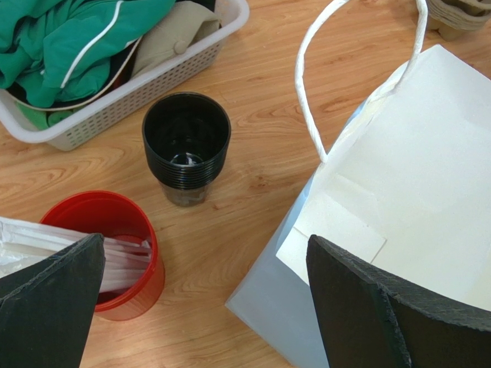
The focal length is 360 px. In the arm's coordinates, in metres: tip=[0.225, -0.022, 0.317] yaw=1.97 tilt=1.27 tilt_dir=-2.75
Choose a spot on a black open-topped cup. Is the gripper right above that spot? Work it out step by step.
Black open-topped cup: at (185, 124)
Spot straight below the gripper: (195, 315)
Offset right in the picture ≈ -0.017 m
Offset up in the picture ≈ 0.197 m
Picture right, in the arm's axes = (cos(yaw), sin(yaw)) = (cos(1.97), sin(1.97)) = (-0.389, 0.921)
Picture up, in the arm's axes = (-sin(yaw), cos(yaw)) = (-0.921, -0.389)
Move = offset right × picture right + offset up × picture up = -0.017 × (-0.389, 0.921) + 0.197 × (-0.921, -0.389) = (-0.175, -0.092) m
New position = tip + move = (0.225, -0.022) + (-0.175, -0.092) = (0.050, -0.114) m
Length of the move = √((-0.175)² + (-0.092)²) = 0.198 m
Lined up (within 0.02 m)? 0.198 ≥ 0.02, so no
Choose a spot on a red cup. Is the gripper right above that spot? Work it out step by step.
Red cup: at (104, 212)
Spot straight below the gripper: (195, 315)
Offset right in the picture ≈ -0.096 m
Offset up in the picture ≈ 0.087 m
Picture right, in the arm's axes = (cos(yaw), sin(yaw)) = (cos(1.97), sin(1.97)) = (-0.389, 0.921)
Picture up, in the arm's axes = (-sin(yaw), cos(yaw)) = (-0.921, -0.389)
Move = offset right × picture right + offset up × picture up = -0.096 × (-0.389, 0.921) + 0.087 × (-0.921, -0.389) = (-0.043, -0.122) m
New position = tip + move = (0.225, -0.022) + (-0.043, -0.122) = (0.182, -0.144) m
Length of the move = √((-0.043)² + (-0.122)²) = 0.129 m
Lined up (within 0.02 m)? 0.129 ≥ 0.02, so no
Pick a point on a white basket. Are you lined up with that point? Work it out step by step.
White basket: at (71, 132)
Spot straight below the gripper: (195, 315)
Offset right in the picture ≈ -0.158 m
Offset up in the picture ≈ 0.205 m
Picture right, in the arm's axes = (cos(yaw), sin(yaw)) = (cos(1.97), sin(1.97)) = (-0.389, 0.921)
Picture up, in the arm's axes = (-sin(yaw), cos(yaw)) = (-0.921, -0.389)
Move = offset right × picture right + offset up × picture up = -0.158 × (-0.389, 0.921) + 0.205 × (-0.921, -0.389) = (-0.127, -0.225) m
New position = tip + move = (0.225, -0.022) + (-0.127, -0.225) = (0.098, -0.247) m
Length of the move = √((-0.127)² + (-0.225)²) = 0.258 m
Lined up (within 0.02 m)? 0.258 ≥ 0.02, so no
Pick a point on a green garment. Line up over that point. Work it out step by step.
Green garment: at (25, 35)
Spot straight below the gripper: (195, 315)
Offset right in the picture ≈ -0.195 m
Offset up in the picture ≈ 0.274 m
Picture right, in the arm's axes = (cos(yaw), sin(yaw)) = (cos(1.97), sin(1.97)) = (-0.389, 0.921)
Picture up, in the arm's axes = (-sin(yaw), cos(yaw)) = (-0.921, -0.389)
Move = offset right × picture right + offset up × picture up = -0.195 × (-0.389, 0.921) + 0.274 × (-0.921, -0.389) = (-0.176, -0.286) m
New position = tip + move = (0.225, -0.022) + (-0.176, -0.286) = (0.049, -0.308) m
Length of the move = √((-0.176)² + (-0.286)²) = 0.336 m
Lined up already (within 0.02 m)? 0.336 ≥ 0.02, so no
